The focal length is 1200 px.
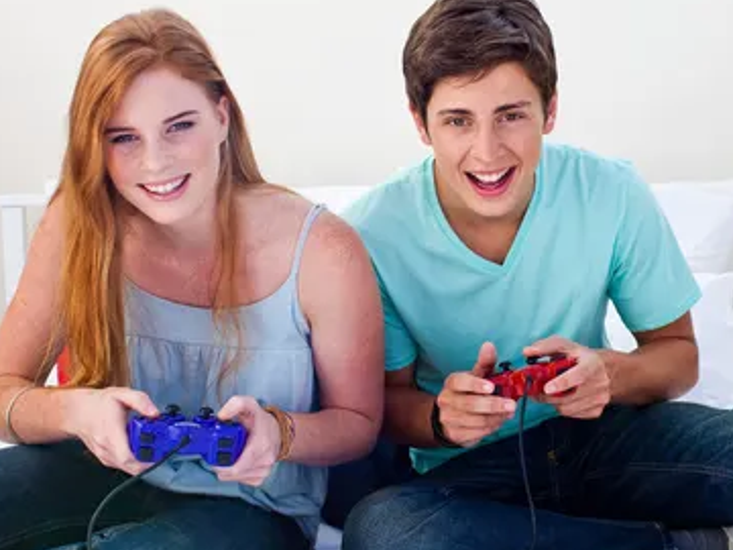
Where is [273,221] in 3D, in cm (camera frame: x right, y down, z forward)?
(-11, -6, 140)

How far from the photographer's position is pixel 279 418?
1.27 meters

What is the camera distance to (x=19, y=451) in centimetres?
136

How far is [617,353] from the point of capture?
56.3 inches

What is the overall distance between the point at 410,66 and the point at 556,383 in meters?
0.41

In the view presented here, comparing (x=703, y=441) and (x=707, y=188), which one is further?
(x=707, y=188)

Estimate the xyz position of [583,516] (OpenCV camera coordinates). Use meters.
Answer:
(0.25, 0.28, 1.41)

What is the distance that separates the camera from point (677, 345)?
58.5 inches

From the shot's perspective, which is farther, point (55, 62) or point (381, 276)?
point (55, 62)

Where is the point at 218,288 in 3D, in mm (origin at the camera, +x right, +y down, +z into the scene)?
(-169, 15, 1387)

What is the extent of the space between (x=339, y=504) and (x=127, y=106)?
631 millimetres

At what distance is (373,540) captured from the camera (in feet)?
4.28

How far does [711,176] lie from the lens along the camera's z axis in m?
2.22

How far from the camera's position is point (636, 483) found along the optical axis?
1.37 metres

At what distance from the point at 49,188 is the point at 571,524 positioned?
3.87 feet

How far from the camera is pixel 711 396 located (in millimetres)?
1812

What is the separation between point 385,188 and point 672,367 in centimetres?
42

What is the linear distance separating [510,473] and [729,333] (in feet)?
1.99

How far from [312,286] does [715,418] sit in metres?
0.48

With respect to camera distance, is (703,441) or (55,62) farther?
(55,62)

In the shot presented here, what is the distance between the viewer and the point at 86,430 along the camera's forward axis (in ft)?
4.03
